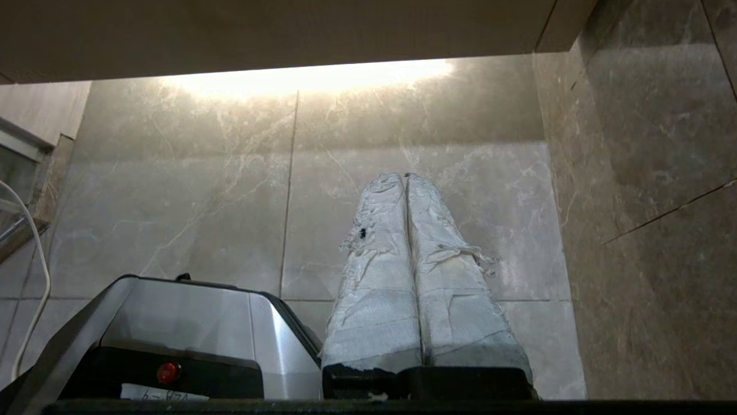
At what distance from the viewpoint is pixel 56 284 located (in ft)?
2.529

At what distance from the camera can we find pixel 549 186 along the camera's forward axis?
2.463 ft

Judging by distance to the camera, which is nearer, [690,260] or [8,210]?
[690,260]

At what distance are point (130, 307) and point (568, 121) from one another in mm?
767

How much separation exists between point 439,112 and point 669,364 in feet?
1.908

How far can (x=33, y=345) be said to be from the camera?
735 millimetres

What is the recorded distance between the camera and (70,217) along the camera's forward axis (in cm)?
82.0

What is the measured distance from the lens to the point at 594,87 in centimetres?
58.4

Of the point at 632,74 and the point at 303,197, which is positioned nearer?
the point at 632,74

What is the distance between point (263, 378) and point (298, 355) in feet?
0.162

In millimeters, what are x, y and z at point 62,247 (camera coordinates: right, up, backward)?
(-656, -85, -798)

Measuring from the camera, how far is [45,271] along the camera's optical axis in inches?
30.80

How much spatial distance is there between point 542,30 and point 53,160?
102.4cm

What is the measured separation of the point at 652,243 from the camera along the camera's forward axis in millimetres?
456

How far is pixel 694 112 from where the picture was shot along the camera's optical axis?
1.273ft

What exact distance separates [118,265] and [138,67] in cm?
40.1

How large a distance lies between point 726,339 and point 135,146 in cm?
105.8

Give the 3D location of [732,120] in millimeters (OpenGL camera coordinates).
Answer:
(341, 82, -346)

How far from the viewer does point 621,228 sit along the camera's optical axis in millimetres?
517

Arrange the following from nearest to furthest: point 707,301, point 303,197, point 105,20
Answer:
1. point 707,301
2. point 105,20
3. point 303,197

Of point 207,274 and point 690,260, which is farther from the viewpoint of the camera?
point 207,274

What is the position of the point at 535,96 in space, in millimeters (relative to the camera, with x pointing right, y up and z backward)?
(365, 243, -819)

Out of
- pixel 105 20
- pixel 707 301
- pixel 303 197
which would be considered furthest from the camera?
pixel 303 197
